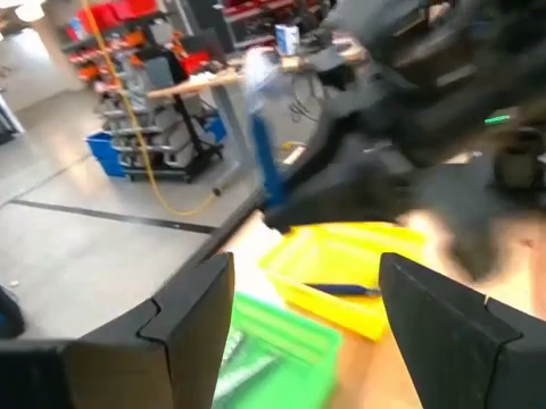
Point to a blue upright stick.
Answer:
[263, 153]

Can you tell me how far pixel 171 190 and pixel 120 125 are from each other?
714 millimetres

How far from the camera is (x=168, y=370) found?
0.061m

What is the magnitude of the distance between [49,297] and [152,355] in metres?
2.567

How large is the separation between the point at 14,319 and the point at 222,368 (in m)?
2.019

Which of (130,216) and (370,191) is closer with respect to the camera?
(370,191)

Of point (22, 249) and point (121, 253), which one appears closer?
point (121, 253)

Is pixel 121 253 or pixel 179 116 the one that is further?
pixel 179 116

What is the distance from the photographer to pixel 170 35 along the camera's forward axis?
8.842 ft

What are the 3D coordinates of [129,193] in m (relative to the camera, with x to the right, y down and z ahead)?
(-1.250, -0.093, 3.205)

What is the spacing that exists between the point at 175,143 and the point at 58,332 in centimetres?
154.0

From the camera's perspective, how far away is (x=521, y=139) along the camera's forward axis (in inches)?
15.42

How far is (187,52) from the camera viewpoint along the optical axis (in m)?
2.552

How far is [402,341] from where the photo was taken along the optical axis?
91mm

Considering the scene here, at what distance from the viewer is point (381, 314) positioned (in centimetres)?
31.9

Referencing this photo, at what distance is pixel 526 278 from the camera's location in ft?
1.125

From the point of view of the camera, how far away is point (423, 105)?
16.1 centimetres

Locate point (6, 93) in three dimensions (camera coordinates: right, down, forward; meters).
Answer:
(-3.532, -1.468, 4.870)
